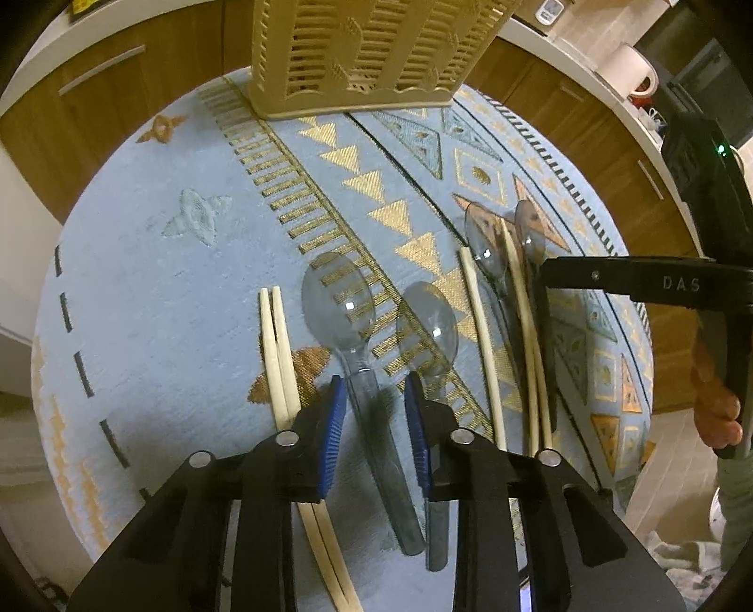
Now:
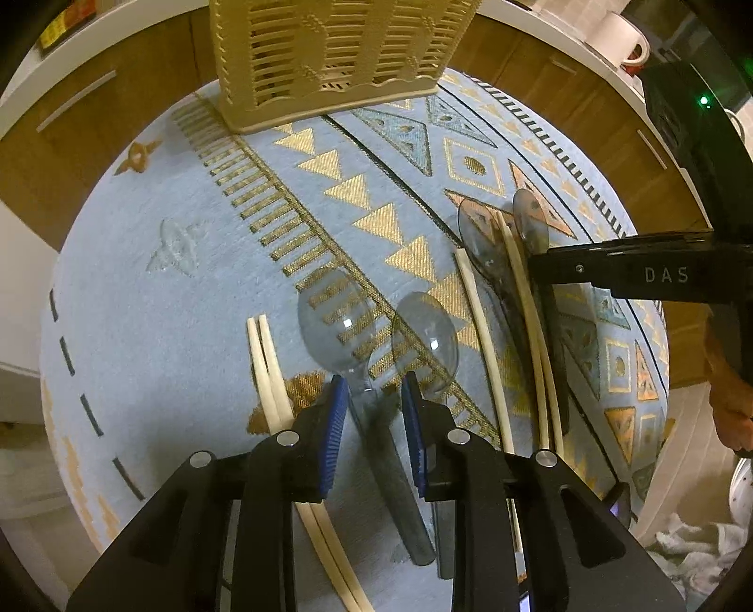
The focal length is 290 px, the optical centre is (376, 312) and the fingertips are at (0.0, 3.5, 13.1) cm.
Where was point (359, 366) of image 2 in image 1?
[363, 345]
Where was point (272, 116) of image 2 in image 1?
[299, 107]
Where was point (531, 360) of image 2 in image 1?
[524, 358]
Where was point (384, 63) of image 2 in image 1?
[408, 71]
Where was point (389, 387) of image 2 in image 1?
[392, 367]
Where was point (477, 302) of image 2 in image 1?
[477, 298]
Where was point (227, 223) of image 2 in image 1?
[248, 199]
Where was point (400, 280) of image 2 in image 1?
[407, 269]
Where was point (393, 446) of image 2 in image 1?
[390, 429]
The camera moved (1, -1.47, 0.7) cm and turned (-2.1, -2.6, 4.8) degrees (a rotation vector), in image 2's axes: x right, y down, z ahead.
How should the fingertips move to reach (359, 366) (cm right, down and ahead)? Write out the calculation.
In image 1: (363, 345)
Lens distortion: small
Without the rotation = (363, 345) rotated by (2.1, 2.6, -4.8) degrees = (379, 335)
Disparity in y = 335 - 366 = -31 px
Pixels from centre = 335 - 312 = 23 px
Depth = (focal length · move down - pixels from centre · move ahead) / disparity = (290 · (-1.47) - 23 · 0.7) / (-31) = (-426.3 - 16.1) / (-31) = -442.4 / (-31) = 14.3 cm
Right of the camera = (x - centre x) · depth / focal length = (359 - 376) · 14.3 / 290 = -0.8 cm
Down from the camera = (y - centre y) · depth / focal length = (366 - 312) · 14.3 / 290 = 2.7 cm
From the fingertips = (right, down, depth) - fingertips = (-0.8, 2.7, 14.3) - (0.0, 3.5, 13.1) = (-0.8, -0.8, 1.2) cm
Would closing now pinch that exact spot? maybe
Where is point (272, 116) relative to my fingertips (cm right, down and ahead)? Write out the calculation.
In image 1: (299, 107)
Lens distortion: noticeable, but triangulation still works here
Without the rotation = (299, 107) rotated by (2.1, 2.6, -4.8) degrees = (294, 100)
Disparity in x = 294 - 272 = 22 px
Pixels from centre = 294 - 376 = -82 px
Depth = (focal length · move right - pixels from centre · move ahead) / disparity = (290 · 1 - (-82) · 0.7) / 22 = (290 - (-57.4)) / 22 = 347.4 / 22 = 15.8 cm
Right of the camera ≈ -7.2 cm
Down from the camera ≈ -13.7 cm
From the fingertips = (right, down, depth) - fingertips = (-7.2, -13.7, 15.8) - (0.0, 3.5, 13.1) = (-7.2, -17.2, 2.7) cm
Would closing now pinch that exact spot? no
